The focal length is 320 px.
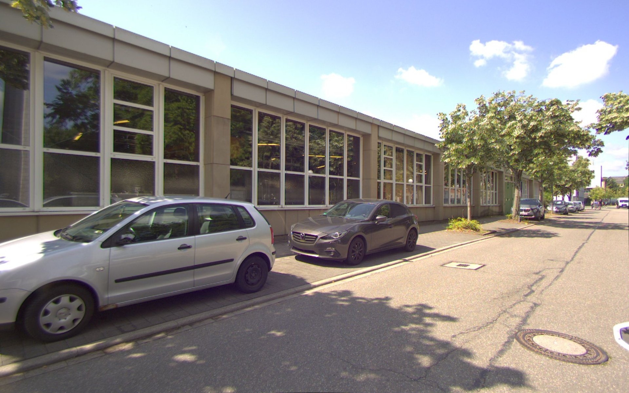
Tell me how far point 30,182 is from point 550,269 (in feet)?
35.0

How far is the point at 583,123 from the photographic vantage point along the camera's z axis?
1872 centimetres

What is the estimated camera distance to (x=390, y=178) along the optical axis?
16642mm

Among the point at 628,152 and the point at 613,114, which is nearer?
the point at 613,114

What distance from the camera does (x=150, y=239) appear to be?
156 inches

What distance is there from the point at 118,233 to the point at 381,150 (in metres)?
13.6

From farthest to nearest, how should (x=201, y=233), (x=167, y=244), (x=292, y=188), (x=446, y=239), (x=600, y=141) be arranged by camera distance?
1. (x=600, y=141)
2. (x=292, y=188)
3. (x=446, y=239)
4. (x=201, y=233)
5. (x=167, y=244)

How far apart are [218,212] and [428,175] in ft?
55.3

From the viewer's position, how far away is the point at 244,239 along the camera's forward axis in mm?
5058

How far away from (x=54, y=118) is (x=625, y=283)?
87.2 feet

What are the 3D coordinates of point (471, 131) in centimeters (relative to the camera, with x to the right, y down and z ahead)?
(646, -273, 1351)

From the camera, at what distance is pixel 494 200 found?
31.5 meters

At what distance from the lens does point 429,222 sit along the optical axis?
60.2 feet

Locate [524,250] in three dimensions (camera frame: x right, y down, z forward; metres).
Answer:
(5.89, 1.41, 9.14)

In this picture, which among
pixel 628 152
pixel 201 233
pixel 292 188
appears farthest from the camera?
pixel 628 152

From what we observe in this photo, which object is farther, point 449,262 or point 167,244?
point 449,262

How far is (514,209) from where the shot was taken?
22173 mm

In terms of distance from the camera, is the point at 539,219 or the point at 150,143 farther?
the point at 539,219

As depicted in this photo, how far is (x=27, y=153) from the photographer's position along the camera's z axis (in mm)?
6272

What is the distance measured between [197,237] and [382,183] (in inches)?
514

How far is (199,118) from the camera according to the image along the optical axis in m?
8.90

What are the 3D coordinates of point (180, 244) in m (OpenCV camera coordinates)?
(-1.81, 0.58, 4.27)

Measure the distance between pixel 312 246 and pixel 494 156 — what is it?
11947 mm
